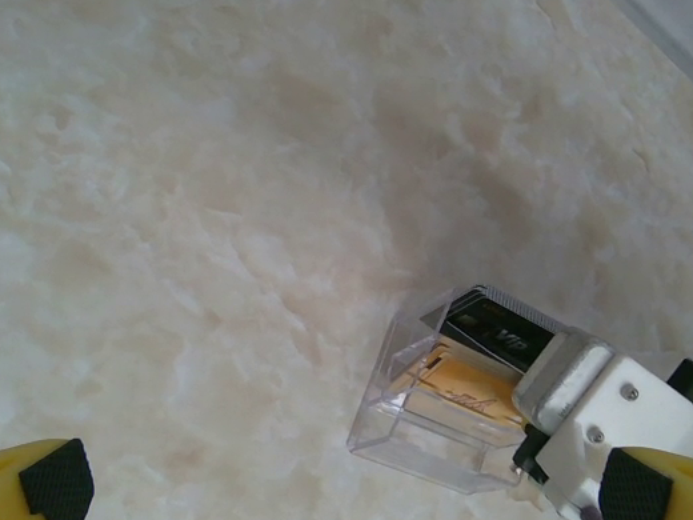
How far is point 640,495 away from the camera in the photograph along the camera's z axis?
82 mm

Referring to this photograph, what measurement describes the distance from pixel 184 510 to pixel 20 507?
257 mm

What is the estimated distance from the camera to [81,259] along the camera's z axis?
29.8cm

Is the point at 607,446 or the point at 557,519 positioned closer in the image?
the point at 607,446

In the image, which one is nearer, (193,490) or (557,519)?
(193,490)

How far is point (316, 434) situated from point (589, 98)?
37.0 cm

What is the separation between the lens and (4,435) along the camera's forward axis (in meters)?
0.272

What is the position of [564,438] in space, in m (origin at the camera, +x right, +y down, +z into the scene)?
(0.080, 0.065, 0.190)

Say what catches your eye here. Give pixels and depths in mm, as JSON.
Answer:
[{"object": "box", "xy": [437, 420], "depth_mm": 369}]

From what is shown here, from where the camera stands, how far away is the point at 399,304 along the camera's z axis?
14.61 inches

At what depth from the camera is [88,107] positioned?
31.0 centimetres

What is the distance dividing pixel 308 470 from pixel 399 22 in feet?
1.074

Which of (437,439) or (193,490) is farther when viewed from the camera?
(437,439)

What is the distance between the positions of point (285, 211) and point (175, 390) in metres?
0.132

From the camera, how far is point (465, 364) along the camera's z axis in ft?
1.027

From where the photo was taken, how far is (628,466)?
0.279 feet

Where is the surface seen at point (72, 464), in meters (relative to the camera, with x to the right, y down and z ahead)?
(-0.047, 0.035, 0.087)

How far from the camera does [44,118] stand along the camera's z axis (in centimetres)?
30.0
